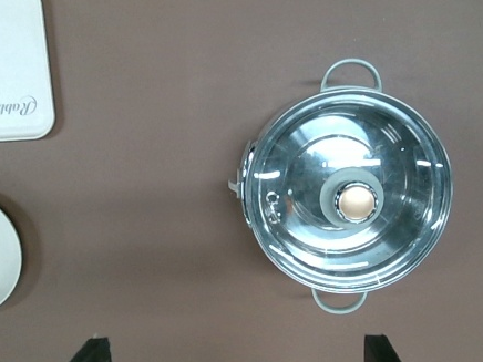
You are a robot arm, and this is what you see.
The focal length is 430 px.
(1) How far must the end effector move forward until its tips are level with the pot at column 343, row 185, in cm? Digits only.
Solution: 30
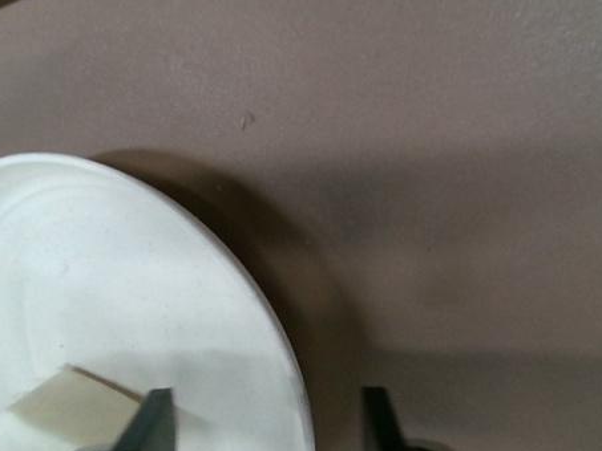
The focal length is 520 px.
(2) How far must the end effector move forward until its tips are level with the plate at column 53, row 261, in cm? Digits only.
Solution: 6
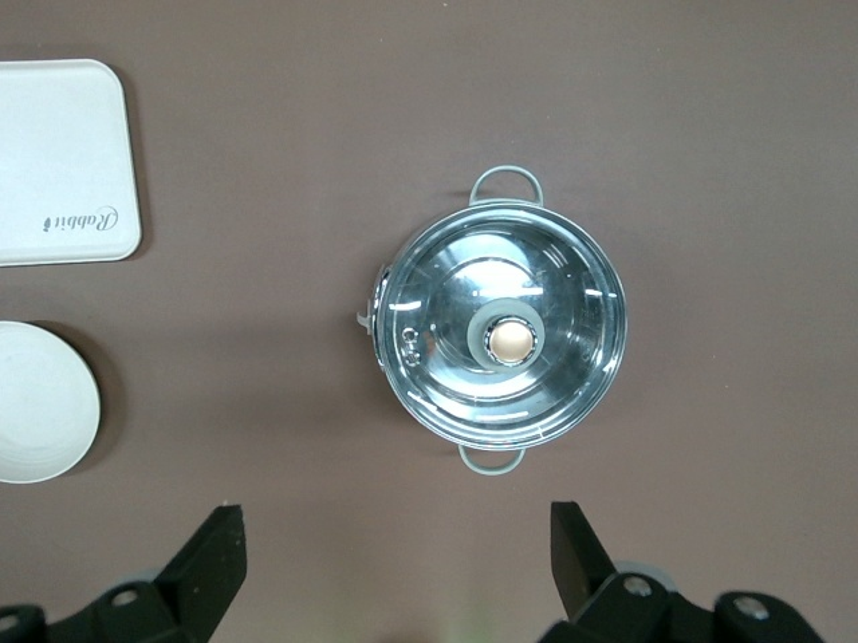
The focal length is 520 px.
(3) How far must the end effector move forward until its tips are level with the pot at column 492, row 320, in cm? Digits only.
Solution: 30
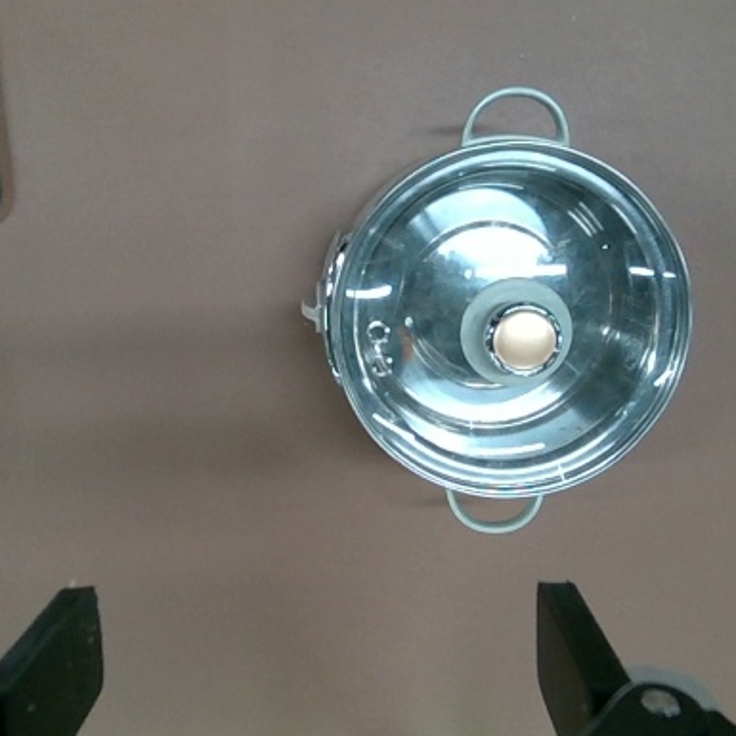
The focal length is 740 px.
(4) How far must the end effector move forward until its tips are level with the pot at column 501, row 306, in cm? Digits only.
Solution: 30
